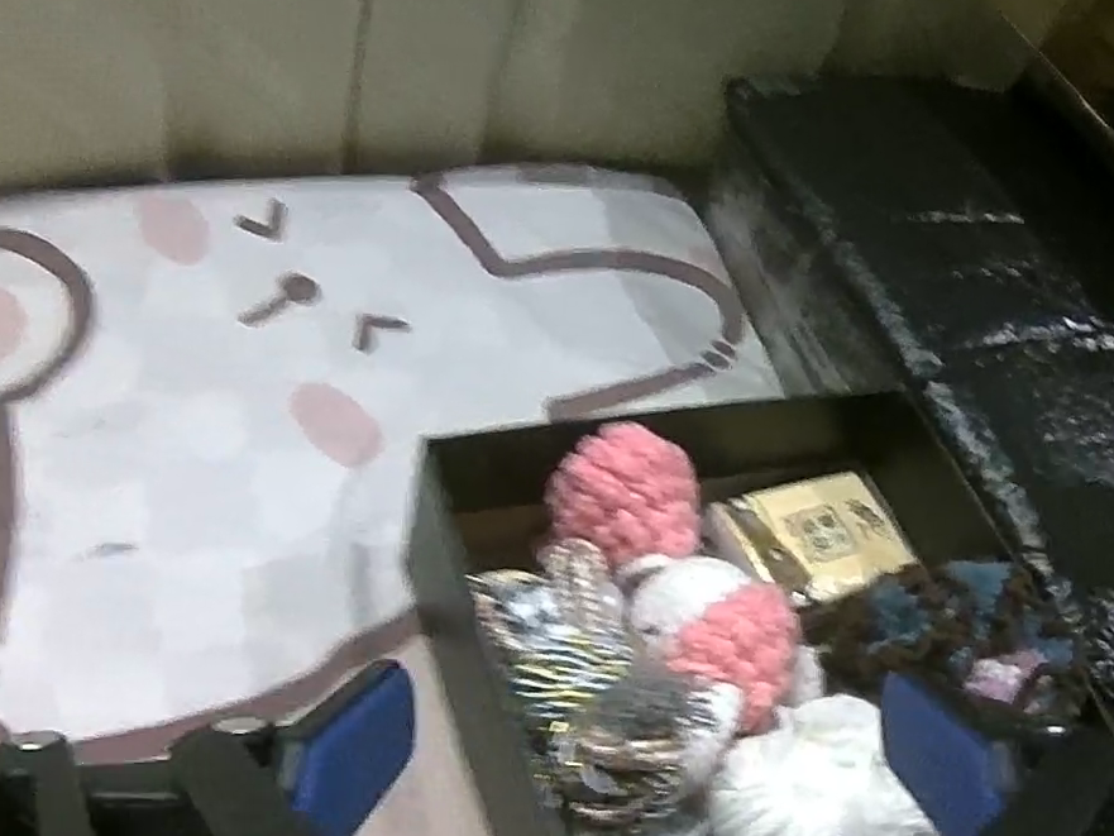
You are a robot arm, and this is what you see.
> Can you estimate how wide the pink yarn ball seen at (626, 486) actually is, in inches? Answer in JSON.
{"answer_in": 2.0}
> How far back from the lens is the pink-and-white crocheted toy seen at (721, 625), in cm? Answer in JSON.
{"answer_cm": 26.9}
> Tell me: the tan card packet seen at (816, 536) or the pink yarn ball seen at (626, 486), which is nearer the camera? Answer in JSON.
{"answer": "pink yarn ball"}
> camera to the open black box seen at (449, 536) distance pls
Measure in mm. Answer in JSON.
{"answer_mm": 264}
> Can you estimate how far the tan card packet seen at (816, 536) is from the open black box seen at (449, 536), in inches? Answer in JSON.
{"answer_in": 6.1}
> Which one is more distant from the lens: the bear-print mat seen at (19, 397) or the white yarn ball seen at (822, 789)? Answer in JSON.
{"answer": "bear-print mat"}
